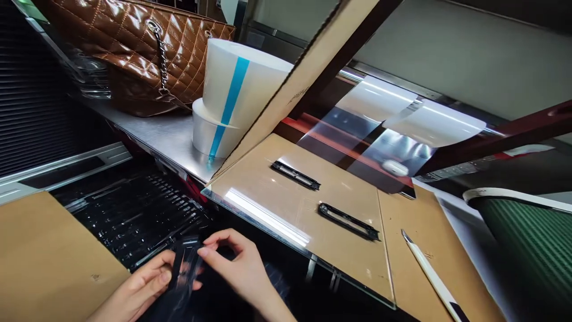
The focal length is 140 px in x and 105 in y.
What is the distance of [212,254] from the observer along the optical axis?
18.2 centimetres

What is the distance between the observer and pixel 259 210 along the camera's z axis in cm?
100.2

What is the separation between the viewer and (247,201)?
101.7 cm

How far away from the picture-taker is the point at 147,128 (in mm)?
314

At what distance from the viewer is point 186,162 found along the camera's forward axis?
0.293 metres

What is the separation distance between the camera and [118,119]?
12.15 inches

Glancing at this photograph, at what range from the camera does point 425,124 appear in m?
0.294

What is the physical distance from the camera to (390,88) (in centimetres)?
28.2

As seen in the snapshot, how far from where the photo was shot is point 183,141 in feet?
1.054
